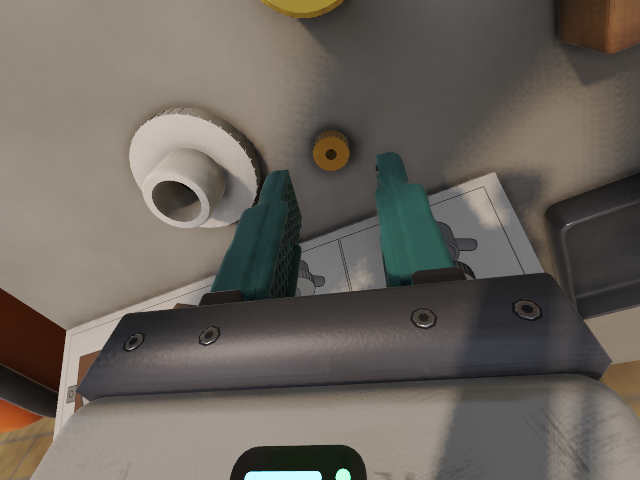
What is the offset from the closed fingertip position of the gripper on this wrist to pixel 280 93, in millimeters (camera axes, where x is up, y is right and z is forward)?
(59, -30, 32)

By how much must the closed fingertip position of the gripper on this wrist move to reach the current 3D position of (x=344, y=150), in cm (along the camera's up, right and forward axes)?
(2.8, 0.7, 3.7)

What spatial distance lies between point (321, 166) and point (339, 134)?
0.021 meters

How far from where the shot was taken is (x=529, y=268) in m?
0.179

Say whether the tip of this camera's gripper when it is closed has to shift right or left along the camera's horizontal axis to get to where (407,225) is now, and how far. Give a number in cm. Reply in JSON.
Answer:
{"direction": "right", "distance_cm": 1.9}

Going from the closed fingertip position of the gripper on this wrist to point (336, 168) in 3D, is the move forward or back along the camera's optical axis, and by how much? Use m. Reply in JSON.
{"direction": "forward", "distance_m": 0.045}

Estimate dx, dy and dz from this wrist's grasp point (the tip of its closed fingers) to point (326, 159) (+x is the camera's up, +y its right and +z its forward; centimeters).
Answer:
(2.4, -0.4, 4.1)

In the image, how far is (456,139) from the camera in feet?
0.642

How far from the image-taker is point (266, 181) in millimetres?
140

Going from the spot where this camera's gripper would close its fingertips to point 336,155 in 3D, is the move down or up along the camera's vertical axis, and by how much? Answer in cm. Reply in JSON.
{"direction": "up", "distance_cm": 2.6}

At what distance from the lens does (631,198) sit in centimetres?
19.1

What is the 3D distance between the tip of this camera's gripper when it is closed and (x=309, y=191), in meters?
0.074

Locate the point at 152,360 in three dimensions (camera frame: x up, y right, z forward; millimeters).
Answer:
(-24, -34, 65)

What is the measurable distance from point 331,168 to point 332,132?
0.068ft

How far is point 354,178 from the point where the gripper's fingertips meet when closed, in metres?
0.068

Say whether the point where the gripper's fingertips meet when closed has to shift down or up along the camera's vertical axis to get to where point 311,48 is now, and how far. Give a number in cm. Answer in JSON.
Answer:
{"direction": "up", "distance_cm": 7.6}

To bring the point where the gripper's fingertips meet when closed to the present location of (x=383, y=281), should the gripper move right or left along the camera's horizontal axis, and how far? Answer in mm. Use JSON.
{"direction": "right", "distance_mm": 34}

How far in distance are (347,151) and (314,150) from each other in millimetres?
19

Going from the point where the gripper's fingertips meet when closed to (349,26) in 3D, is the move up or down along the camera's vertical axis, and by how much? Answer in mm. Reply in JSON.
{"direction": "up", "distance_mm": 83}

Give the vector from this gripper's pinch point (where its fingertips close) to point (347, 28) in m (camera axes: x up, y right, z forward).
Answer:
(0.083, 0.006, 0.011)
